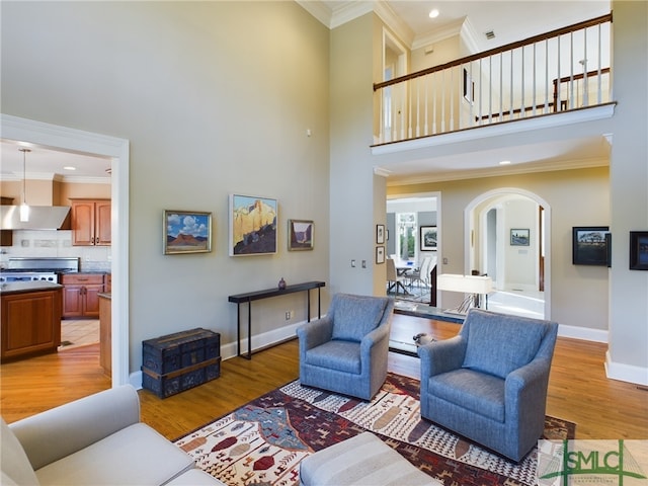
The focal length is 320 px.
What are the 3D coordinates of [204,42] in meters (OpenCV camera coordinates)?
(-1.41, -2.37, 3.82)

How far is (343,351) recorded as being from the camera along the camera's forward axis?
320 cm

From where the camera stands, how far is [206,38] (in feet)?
12.6

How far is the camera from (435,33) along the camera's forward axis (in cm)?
641

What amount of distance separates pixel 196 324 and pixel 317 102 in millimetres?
4046

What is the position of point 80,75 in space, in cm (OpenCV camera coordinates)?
(-216, -149, 288)

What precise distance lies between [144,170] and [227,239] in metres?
1.24

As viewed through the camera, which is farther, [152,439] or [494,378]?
[494,378]

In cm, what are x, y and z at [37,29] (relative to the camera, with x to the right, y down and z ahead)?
(-234, -174, 265)

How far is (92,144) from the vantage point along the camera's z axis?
296 centimetres

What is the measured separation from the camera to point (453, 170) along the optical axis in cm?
564

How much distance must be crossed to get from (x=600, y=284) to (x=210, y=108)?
6.11m

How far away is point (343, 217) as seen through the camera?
18.4 feet

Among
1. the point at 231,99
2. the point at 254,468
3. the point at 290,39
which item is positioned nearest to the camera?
the point at 254,468

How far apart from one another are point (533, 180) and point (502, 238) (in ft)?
17.6

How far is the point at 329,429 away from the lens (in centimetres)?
259

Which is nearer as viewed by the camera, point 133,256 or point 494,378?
point 494,378

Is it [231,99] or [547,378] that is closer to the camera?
[547,378]

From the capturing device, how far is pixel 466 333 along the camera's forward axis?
114 inches

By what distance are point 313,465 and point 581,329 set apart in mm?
5356

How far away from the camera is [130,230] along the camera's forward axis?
10.5 ft

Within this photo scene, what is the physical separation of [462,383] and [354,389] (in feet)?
3.28

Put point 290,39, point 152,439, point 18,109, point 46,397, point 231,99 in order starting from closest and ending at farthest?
point 152,439, point 18,109, point 46,397, point 231,99, point 290,39
